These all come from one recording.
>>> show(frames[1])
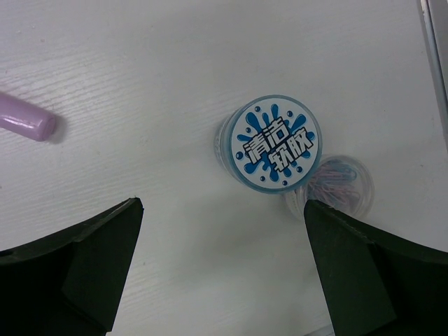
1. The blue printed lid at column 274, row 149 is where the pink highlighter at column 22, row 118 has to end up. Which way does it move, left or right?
right
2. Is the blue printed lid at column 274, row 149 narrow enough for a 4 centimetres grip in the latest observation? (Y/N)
N
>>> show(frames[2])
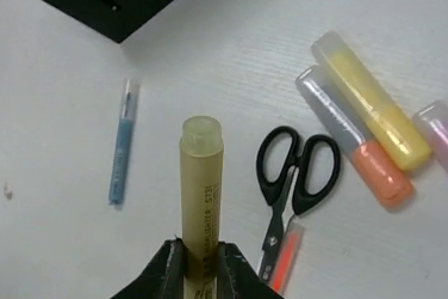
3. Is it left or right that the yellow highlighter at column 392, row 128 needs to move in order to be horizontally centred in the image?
left
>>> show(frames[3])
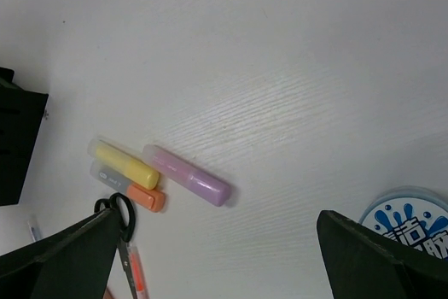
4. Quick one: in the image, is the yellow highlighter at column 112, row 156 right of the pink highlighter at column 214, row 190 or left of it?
left
